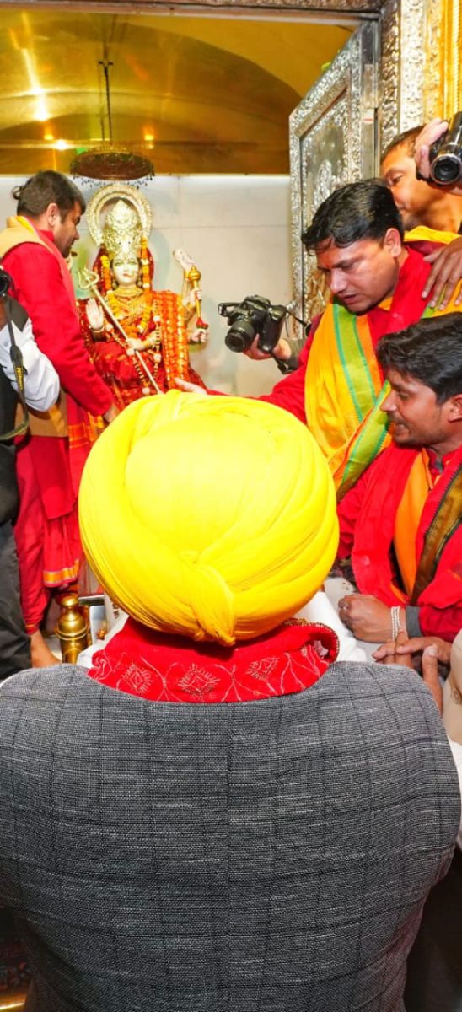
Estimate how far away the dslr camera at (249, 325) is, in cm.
243.3
